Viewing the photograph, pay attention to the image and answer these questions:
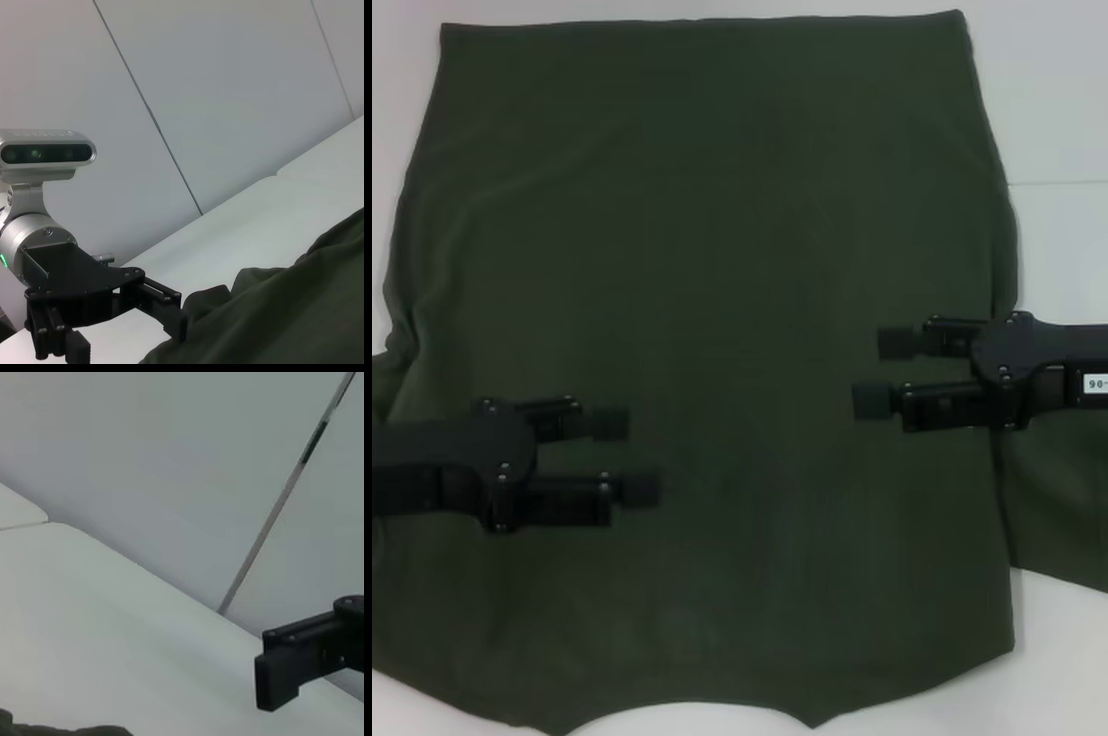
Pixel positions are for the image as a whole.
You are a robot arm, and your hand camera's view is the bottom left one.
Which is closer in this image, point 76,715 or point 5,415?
point 76,715

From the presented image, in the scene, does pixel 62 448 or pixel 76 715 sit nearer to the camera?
pixel 76 715

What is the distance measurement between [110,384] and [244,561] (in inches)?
7.53

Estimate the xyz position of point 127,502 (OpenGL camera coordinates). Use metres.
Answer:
(-0.048, 0.045, -0.821)

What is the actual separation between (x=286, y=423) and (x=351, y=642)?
1.291ft

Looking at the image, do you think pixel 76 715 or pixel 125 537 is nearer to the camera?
pixel 76 715

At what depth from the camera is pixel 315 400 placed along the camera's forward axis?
2.481 feet

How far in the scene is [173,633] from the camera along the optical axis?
719mm

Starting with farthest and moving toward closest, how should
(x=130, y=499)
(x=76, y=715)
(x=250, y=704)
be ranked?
(x=130, y=499) → (x=250, y=704) → (x=76, y=715)

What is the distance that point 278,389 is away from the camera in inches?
30.10

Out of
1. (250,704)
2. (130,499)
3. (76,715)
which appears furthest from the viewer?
(130,499)

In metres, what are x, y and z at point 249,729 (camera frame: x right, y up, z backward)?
(0.045, -0.116, -0.627)

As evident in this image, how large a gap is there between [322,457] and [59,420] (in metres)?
0.237

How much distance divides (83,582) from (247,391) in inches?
8.22

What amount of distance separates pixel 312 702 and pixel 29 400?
1.186 feet

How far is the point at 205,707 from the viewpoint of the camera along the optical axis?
0.625 m

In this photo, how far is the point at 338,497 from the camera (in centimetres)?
76.2

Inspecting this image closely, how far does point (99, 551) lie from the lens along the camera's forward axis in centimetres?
80.9

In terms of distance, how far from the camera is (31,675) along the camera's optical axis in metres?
0.554

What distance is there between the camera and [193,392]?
788 mm

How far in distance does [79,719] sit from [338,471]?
0.333 metres

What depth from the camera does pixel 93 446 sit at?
2.703 feet

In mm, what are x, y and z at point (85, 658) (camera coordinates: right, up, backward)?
(-62, -67, -609)
